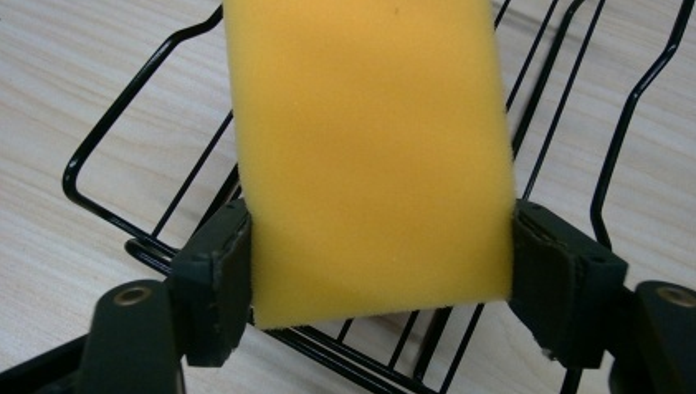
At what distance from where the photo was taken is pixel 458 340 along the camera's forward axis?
0.144 meters

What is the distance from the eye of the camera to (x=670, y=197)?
163mm

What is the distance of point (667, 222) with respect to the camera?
0.160 metres

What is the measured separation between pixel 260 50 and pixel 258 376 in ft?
0.387

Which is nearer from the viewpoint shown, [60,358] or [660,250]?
[60,358]

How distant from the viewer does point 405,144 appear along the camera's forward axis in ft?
0.295

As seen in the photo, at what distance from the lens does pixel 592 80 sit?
0.584 ft

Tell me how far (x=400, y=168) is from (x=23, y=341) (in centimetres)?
16.4

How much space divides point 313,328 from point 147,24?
169 mm

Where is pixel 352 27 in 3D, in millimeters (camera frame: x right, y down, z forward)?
(1, -43, 90)

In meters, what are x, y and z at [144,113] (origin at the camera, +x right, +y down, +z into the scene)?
(-0.095, -0.039, 0.167)

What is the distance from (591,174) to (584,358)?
124 mm

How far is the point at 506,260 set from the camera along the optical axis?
90mm

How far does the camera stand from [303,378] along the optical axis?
13.9 centimetres

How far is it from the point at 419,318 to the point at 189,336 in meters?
0.101

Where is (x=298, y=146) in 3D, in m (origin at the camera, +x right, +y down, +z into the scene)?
(-0.012, -0.012, 0.089)

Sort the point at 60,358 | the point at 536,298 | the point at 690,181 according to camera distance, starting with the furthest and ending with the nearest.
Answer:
the point at 690,181 > the point at 536,298 > the point at 60,358

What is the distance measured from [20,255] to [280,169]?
0.139 m

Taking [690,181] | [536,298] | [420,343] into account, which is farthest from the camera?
[690,181]

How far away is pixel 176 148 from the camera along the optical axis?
6.44 inches

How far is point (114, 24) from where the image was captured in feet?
0.589

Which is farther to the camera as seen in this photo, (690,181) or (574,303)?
(690,181)

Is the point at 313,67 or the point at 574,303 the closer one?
the point at 574,303
